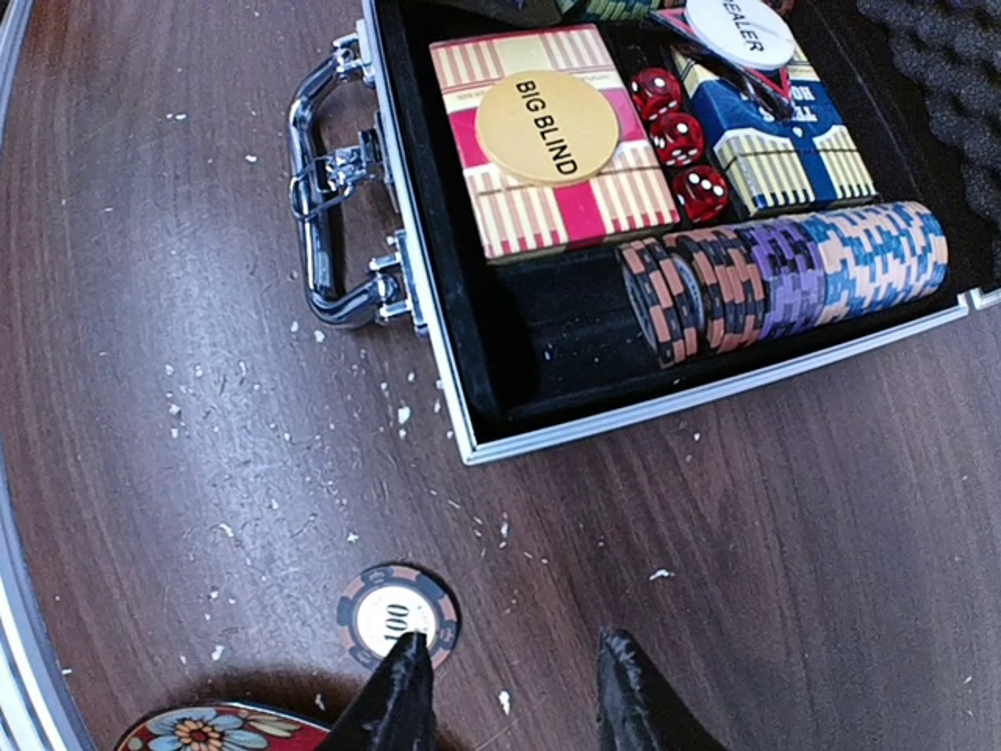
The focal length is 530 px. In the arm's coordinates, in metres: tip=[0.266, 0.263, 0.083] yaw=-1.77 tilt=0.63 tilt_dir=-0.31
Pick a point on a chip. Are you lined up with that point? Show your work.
Chip: pixel (394, 601)
Where the gripper would land, going straight down: (499, 586)
Offset right in the picture ≈ -0.034 m
Offset up in the picture ≈ -0.005 m
Picture right, in the arm's axes = (cos(yaw), sin(yaw)) = (cos(-1.77), sin(-1.77)) = (-0.198, -0.980)
Picture up, in the arm's axes = (-sin(yaw), cos(yaw)) = (0.980, -0.198)
Move = offset right × picture right + offset up × picture up = -0.034 × (-0.198, -0.980) + (-0.005) × (0.980, -0.198) = (0.002, 0.034) m
New position = tip + move = (0.266, 0.263) + (0.002, 0.034) = (0.268, 0.297) m
Length of the move = √(0.002² + 0.034²) = 0.034 m
Lined up (within 0.02 m)? 0.034 ≥ 0.02, so no
